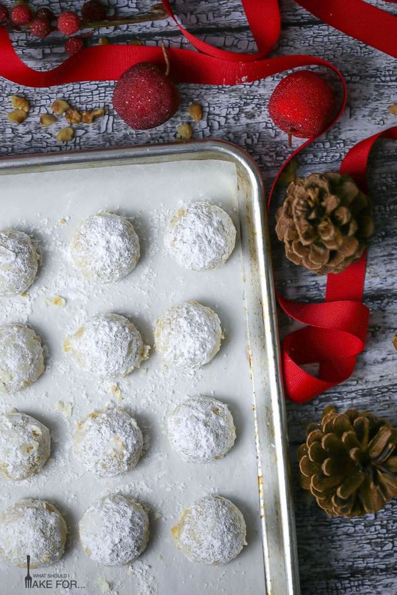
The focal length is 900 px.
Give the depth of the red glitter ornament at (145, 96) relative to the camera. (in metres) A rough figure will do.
0.42 m.
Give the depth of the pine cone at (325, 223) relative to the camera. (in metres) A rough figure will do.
0.40 m.
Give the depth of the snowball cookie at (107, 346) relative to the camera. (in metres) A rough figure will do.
0.43 m.
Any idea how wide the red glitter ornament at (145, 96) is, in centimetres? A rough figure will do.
3 cm.
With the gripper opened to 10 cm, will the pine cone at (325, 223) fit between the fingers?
Yes.
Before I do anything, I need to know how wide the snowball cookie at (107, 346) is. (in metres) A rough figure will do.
0.04 m.
